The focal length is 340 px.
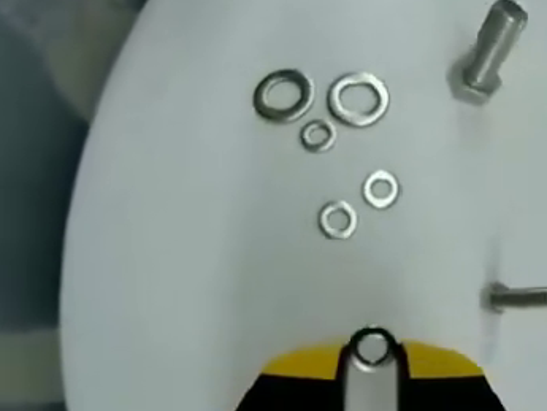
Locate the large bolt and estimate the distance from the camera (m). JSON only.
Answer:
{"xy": [489, 51], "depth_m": 0.127}

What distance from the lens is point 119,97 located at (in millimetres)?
219

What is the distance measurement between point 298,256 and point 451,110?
0.380 feet

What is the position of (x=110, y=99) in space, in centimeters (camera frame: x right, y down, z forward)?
(-12.6, -7.5, 22.1)

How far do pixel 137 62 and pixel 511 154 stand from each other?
261 millimetres

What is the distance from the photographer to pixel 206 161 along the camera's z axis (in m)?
0.19

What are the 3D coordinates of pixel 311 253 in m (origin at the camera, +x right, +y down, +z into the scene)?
(0.018, 0.023, 0.162)

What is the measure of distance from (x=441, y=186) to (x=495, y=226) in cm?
3.6

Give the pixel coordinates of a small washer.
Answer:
[373, 346]

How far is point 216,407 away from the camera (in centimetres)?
15.4

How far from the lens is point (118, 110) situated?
21.6cm

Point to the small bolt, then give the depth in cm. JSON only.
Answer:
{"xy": [527, 299], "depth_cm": 9.9}

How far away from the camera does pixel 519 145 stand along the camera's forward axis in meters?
0.15

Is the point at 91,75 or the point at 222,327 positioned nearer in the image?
the point at 222,327

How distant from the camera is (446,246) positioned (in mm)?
147

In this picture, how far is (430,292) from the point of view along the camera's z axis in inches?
5.67

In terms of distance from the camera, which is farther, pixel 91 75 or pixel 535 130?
pixel 91 75

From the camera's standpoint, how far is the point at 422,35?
0.589 feet

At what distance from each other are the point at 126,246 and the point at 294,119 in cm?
12.3

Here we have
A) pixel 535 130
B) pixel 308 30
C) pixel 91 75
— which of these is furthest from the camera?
pixel 91 75
